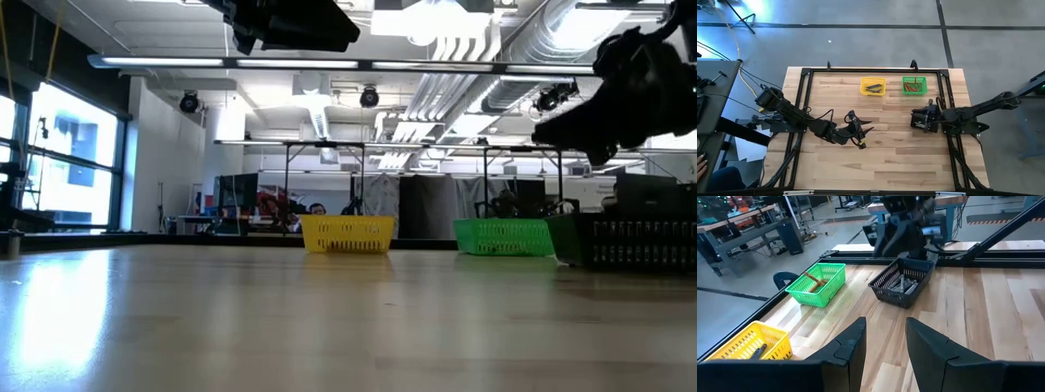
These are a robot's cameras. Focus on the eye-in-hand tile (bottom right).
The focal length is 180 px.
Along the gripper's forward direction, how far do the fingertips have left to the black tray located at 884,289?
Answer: Approx. 28.2 cm
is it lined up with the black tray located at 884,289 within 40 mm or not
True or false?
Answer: False
